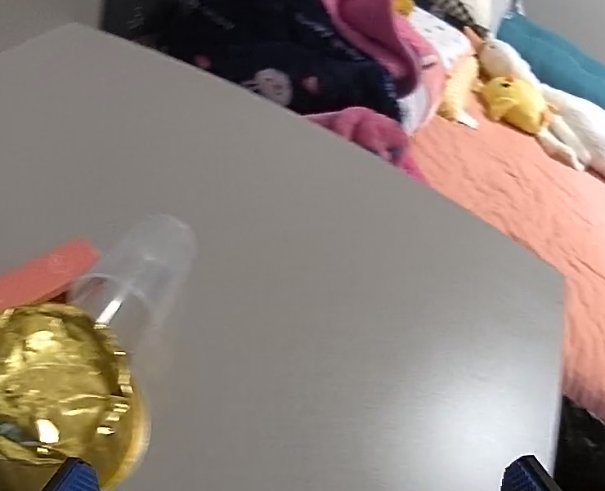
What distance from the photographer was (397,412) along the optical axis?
0.750 ft

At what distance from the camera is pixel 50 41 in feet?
1.254

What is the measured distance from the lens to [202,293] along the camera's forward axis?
9.57 inches

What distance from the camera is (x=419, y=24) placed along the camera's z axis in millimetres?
1370

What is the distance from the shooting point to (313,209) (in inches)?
12.39

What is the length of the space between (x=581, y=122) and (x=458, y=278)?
1.342m

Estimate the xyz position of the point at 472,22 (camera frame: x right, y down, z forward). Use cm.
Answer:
(56.4, -78.3, 153.8)

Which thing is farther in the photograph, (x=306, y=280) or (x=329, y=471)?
(x=306, y=280)

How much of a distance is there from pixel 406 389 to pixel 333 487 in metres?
0.069

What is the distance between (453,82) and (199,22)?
930mm

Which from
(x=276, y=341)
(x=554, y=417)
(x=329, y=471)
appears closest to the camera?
(x=329, y=471)

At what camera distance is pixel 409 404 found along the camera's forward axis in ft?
0.768

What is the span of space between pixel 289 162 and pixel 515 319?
0.600 feet

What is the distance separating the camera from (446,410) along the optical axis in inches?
9.40

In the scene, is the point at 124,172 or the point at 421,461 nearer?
the point at 421,461

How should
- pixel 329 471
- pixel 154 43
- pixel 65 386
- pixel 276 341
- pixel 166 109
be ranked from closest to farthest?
1. pixel 65 386
2. pixel 329 471
3. pixel 276 341
4. pixel 166 109
5. pixel 154 43

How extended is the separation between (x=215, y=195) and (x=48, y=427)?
0.596 feet

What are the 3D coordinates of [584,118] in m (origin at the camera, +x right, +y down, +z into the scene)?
(0.856, -0.425, 1.349)

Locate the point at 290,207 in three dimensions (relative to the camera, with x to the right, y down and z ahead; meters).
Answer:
(-0.007, -0.024, 0.309)

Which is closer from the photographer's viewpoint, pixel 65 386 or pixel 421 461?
pixel 65 386

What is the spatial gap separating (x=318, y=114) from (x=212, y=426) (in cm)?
36.7

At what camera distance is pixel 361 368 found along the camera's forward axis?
0.241 metres

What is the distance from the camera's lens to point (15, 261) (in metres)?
0.222
